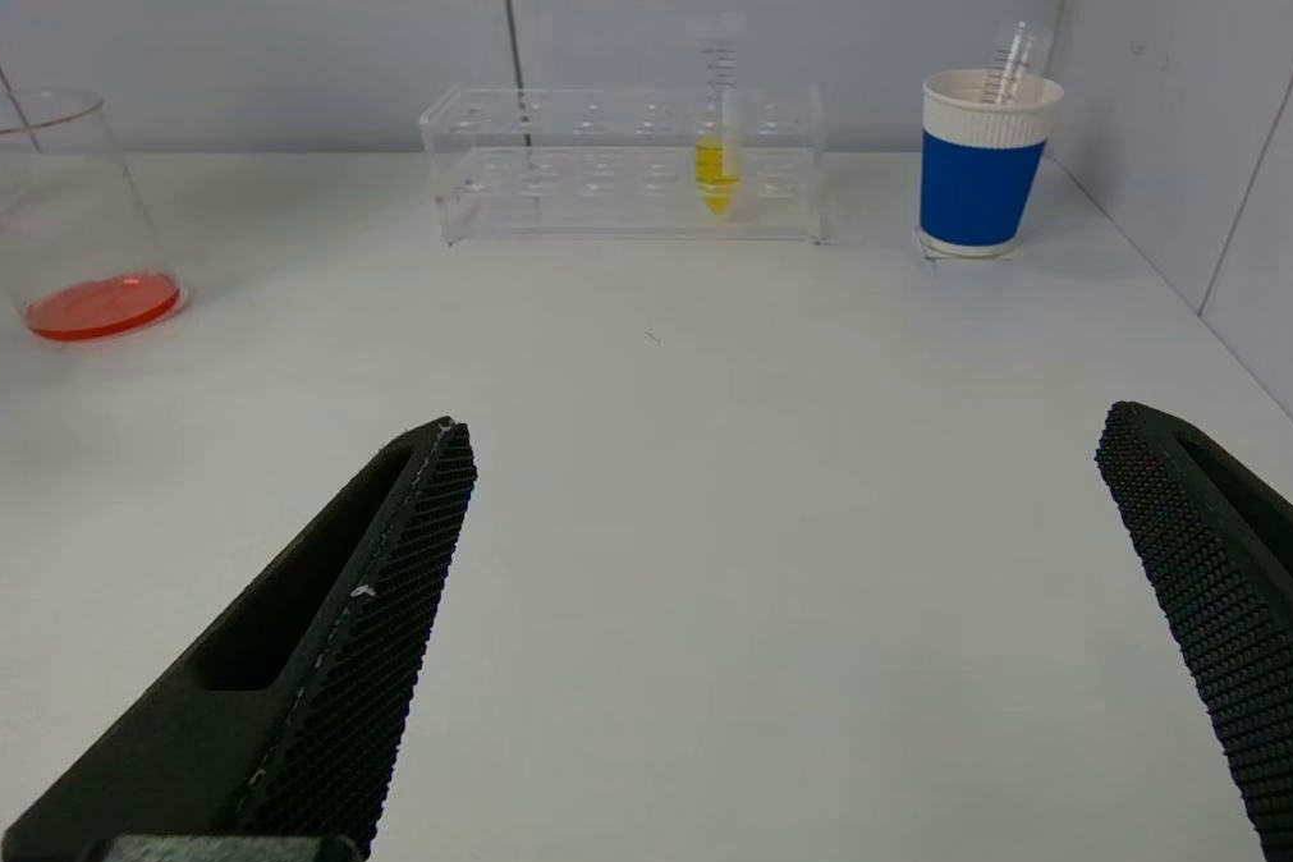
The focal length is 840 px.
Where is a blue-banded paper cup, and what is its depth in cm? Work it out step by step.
Pixel: (986, 138)
Edges: (989, 254), (993, 103)
Size in pixels = sqrt((993 - 989)^2 + (254 - 103)^2) = 151 px
Physical size ≈ 8.8 cm
Distance = focal length * physical size / size in pixels = 840 * 8.8 / 151 = 49.0 cm
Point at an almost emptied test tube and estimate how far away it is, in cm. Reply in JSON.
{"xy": [719, 145], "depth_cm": 49.3}
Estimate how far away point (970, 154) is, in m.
0.458
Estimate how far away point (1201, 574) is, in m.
0.098
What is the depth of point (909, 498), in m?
0.331
